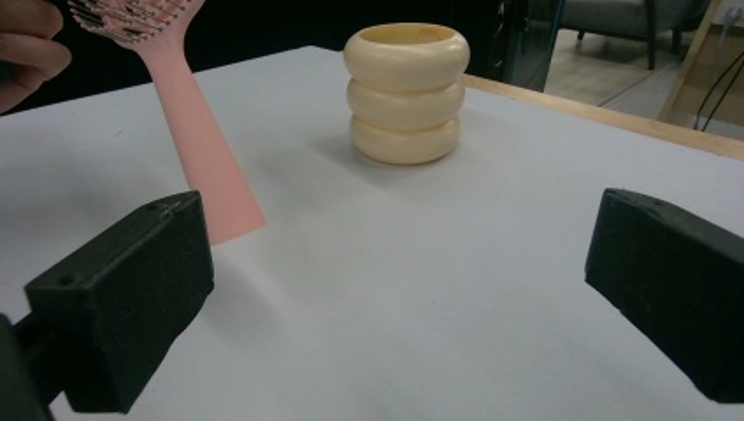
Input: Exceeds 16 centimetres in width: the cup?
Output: No.
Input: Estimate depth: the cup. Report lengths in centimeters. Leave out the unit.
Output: 27.6
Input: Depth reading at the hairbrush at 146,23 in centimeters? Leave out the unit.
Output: 18.0
